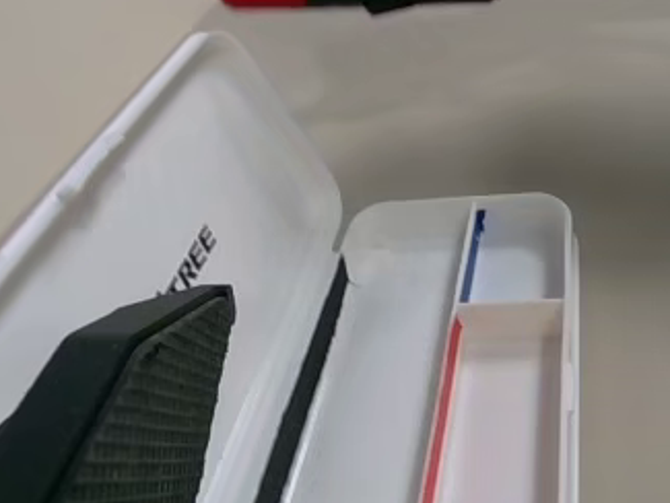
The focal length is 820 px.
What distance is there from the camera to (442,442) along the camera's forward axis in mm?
243

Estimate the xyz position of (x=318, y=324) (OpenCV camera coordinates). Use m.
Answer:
(-0.005, 0.026, 0.291)

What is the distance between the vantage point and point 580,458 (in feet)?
0.747

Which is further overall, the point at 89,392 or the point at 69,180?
the point at 69,180

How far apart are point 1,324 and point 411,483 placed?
0.119 m

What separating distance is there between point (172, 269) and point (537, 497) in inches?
4.93

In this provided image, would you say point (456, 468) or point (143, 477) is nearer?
point (143, 477)

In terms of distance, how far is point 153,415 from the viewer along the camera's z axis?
79 mm

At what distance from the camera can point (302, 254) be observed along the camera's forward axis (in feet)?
0.998

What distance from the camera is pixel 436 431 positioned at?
23.9 cm

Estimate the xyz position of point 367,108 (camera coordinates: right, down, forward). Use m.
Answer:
(0.017, -0.072, 0.414)

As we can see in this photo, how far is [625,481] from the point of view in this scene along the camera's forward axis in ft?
0.714

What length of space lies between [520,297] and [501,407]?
4.6 centimetres

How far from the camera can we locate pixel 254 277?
0.281 meters

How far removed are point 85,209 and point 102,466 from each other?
15.6 cm

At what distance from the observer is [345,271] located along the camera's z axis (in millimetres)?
315

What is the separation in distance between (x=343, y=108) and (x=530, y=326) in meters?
0.191

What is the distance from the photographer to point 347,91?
1.423 feet

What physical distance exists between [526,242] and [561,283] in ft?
0.081

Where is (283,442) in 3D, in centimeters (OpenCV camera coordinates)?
(-1.5, 5.9, 25.6)

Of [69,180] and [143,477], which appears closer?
[143,477]
